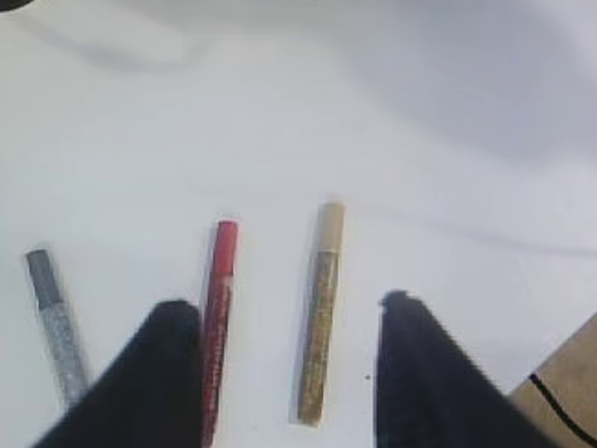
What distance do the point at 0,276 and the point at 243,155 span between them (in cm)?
16.0

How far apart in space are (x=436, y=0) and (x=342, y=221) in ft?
0.598

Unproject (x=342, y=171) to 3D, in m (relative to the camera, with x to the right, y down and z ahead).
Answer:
(0.028, -0.033, 0.573)

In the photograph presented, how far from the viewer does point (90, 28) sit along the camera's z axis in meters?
0.568

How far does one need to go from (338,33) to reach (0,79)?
22.1 centimetres

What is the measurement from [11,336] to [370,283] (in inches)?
8.23

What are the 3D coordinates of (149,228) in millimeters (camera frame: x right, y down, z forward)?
(-88, 3, 538)

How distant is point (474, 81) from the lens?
61.1cm

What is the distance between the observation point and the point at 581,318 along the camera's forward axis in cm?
57.5

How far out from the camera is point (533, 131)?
1.995 feet

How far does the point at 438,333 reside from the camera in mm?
109

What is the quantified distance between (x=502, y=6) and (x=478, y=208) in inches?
6.10

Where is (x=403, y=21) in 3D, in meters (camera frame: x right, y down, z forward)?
(0.072, -0.140, 0.614)

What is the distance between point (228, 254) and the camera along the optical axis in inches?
21.06

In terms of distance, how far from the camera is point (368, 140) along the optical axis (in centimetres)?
58.3

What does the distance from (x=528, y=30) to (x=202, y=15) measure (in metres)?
0.230

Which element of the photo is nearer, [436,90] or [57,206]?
[57,206]

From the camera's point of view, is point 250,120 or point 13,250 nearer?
point 13,250

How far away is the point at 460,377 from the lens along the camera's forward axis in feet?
0.321

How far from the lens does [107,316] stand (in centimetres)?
52.0
